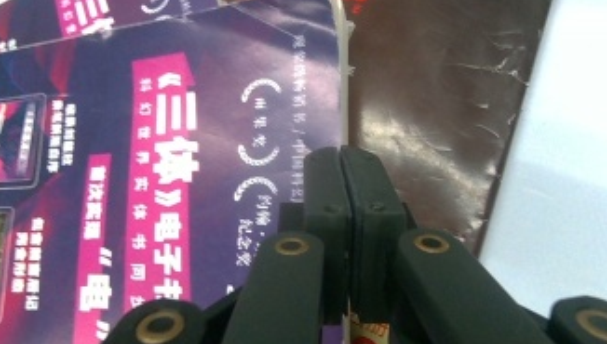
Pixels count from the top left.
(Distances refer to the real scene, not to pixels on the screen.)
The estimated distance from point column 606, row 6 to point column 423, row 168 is 8.1 centimeters.
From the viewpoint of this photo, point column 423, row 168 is 12.8 centimeters away.
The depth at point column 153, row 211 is 13.4 centimeters.
